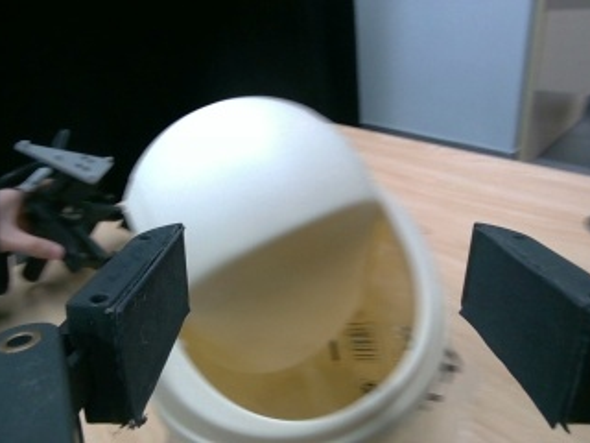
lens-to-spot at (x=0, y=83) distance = 1026 millimeters
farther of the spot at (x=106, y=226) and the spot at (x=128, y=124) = The spot at (x=128, y=124)
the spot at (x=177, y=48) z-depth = 1326 millimeters
